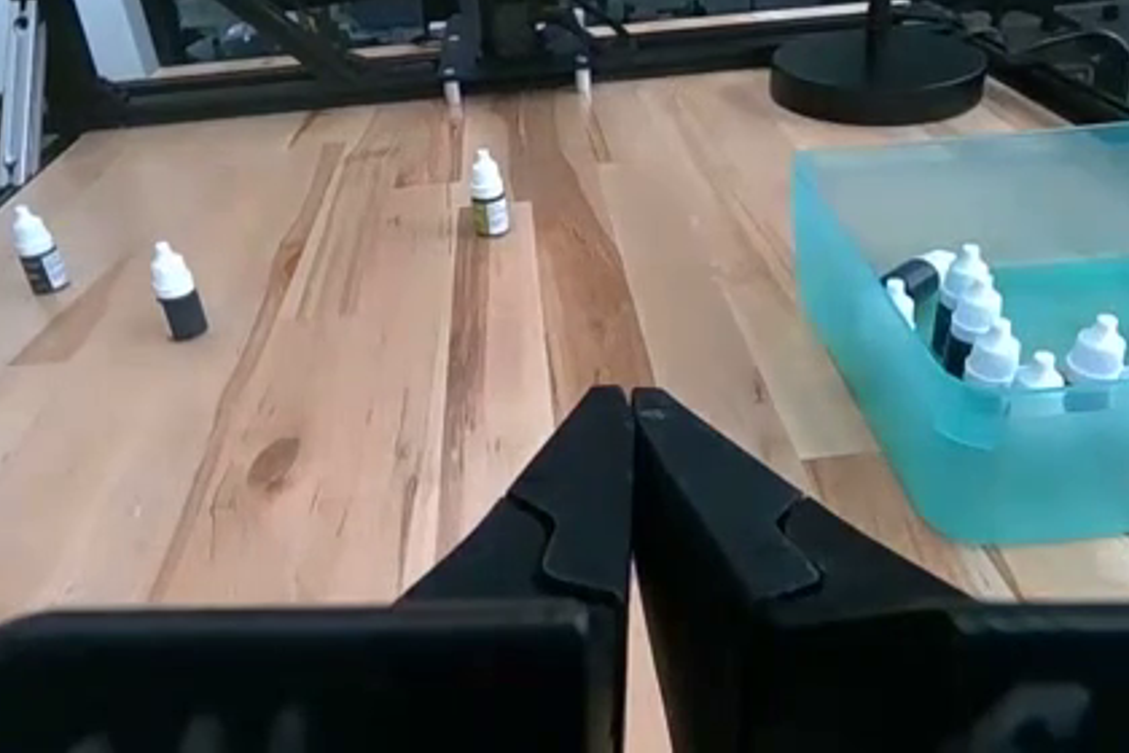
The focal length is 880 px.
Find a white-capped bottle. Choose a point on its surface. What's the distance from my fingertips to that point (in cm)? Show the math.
Where the fingertips would meet: pixel (635, 421), depth ≈ 10.9 cm
White-capped bottle: pixel (33, 240), depth ≈ 46.6 cm
Ahead = object depth − fingertip depth = 46.6 − 10.9 = 35.7 cm
Right of the fingertips ≈ -28.8 cm
Down from the fingertips ≈ -3.5 cm
Total distance = √(ahead² + right² + down²) = √(35.7² + (-28.8)² + (-3.5)²) = 46.0 cm
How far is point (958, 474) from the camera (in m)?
0.26
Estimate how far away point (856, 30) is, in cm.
71.6
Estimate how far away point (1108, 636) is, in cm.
3.5
